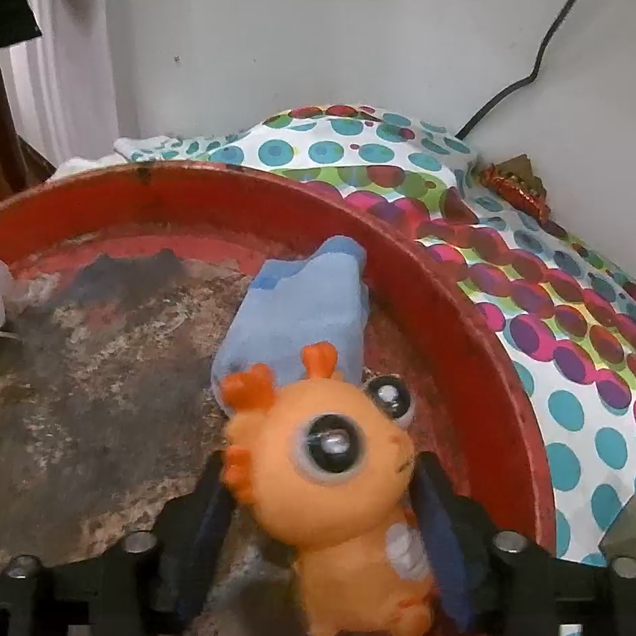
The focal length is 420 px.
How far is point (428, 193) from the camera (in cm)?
25.9
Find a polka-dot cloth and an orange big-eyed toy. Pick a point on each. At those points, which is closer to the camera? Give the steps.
Polka-dot cloth: at (620, 379), depth ≈ 20.6 cm
Orange big-eyed toy: at (318, 452), depth ≈ 8.8 cm
Comparison: 8.8 < 20.6
Answer: orange big-eyed toy
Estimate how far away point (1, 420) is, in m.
0.14
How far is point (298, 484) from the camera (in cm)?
9.0
